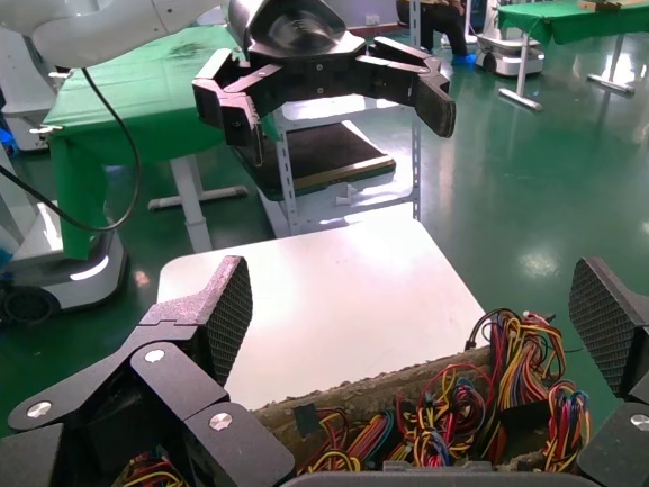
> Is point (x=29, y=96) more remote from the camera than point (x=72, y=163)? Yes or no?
yes
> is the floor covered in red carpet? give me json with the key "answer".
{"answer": "no"}
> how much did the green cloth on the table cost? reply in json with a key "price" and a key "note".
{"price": null, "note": "can't tell the price from a photo"}
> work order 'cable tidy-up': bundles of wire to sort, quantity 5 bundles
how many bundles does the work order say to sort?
5 bundles
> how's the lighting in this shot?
it's bright, with shiny reflections on the floor and a strong glow on the white tabletop.
